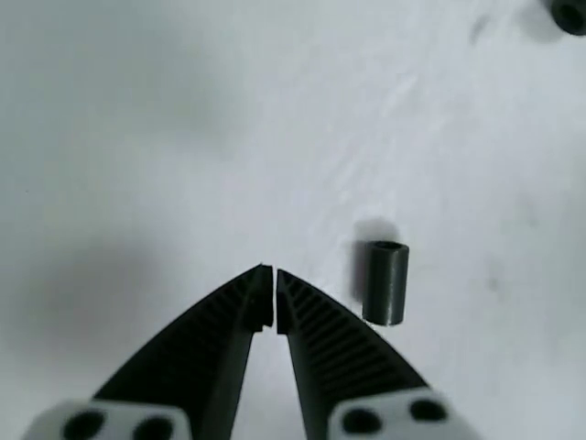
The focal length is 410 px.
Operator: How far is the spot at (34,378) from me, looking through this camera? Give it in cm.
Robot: around 19.8 cm
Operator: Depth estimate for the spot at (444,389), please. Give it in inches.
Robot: around 7.6 in
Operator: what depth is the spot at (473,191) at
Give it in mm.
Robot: around 177 mm
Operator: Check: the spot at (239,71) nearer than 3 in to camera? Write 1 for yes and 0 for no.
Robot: 0
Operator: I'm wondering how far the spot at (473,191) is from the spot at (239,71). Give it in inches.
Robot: around 4.4 in
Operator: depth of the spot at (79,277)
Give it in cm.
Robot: around 18.8 cm
